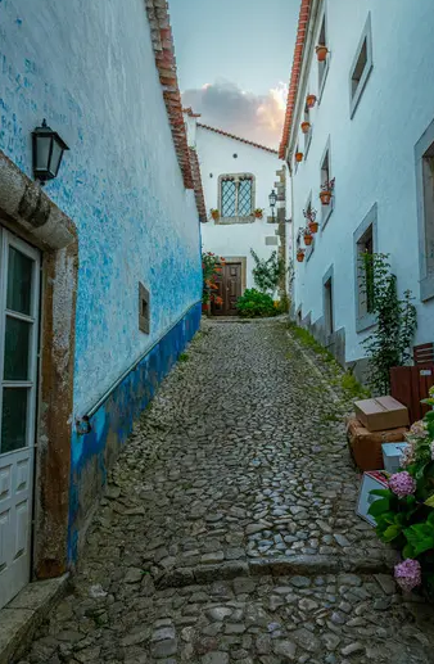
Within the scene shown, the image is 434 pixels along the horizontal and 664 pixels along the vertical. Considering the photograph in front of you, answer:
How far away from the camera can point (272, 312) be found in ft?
54.6

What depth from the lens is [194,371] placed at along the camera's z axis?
8.16m

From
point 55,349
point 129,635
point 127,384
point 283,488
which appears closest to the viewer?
point 129,635

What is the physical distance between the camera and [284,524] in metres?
3.25

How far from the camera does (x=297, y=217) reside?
13417 millimetres

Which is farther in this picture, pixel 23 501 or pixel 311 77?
pixel 311 77

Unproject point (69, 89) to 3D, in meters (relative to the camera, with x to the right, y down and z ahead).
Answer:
(-1.00, -1.65, 3.18)

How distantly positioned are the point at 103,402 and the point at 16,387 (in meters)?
1.33

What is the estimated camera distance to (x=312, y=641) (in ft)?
7.35

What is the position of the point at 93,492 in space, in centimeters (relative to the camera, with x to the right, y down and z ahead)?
(-94, 123, 354)

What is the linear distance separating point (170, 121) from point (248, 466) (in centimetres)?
616

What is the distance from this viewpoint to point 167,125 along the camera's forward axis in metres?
7.75

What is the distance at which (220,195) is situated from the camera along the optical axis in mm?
18870

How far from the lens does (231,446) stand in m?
4.84

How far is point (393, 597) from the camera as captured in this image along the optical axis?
2.49 m

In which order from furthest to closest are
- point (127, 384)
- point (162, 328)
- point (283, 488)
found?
1. point (162, 328)
2. point (127, 384)
3. point (283, 488)

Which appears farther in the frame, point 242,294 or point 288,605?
point 242,294

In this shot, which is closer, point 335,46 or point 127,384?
point 127,384

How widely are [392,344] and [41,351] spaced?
3492 mm

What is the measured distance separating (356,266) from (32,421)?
5129mm

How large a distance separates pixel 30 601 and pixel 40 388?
117cm

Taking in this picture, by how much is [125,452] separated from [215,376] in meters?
3.33

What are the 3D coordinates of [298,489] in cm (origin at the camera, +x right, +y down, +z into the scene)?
(67, 129, 376)
